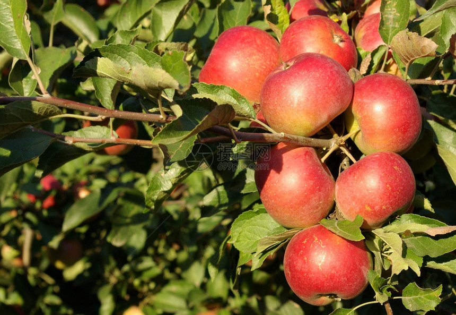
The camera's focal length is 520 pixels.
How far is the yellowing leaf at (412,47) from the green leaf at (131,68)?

approx. 24.3 centimetres

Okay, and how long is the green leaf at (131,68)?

approx. 8.6 centimetres

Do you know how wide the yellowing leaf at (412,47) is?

approx. 3.9 centimetres

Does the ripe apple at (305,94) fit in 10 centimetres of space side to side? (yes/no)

yes

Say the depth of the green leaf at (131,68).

approx. 44.6 centimetres

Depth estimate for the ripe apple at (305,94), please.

approx. 44.3 centimetres

